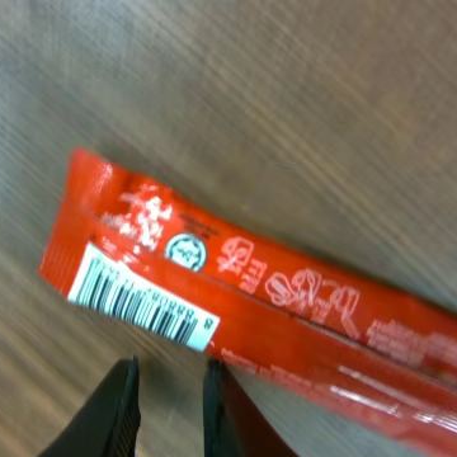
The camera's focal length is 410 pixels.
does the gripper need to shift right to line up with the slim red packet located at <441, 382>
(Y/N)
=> Y
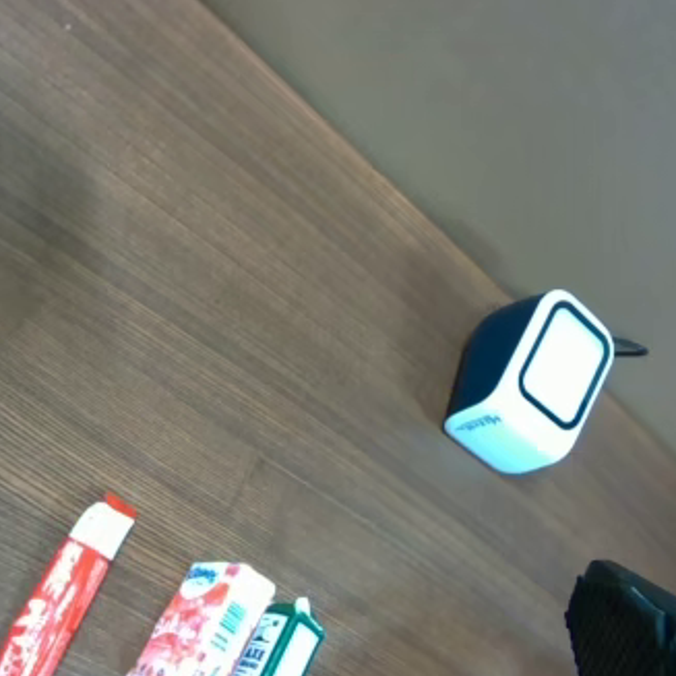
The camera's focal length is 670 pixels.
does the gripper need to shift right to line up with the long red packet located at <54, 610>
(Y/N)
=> N
